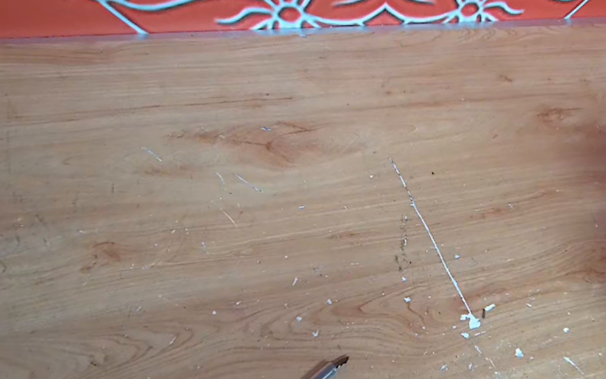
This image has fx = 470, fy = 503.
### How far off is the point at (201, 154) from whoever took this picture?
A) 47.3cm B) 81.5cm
A

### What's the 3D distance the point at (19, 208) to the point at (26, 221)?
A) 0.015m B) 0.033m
A

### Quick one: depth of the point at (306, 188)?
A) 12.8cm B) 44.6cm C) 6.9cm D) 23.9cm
B

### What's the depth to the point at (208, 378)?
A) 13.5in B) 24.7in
A

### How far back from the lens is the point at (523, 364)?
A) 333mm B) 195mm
A

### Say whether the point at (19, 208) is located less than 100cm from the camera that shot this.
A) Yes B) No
A

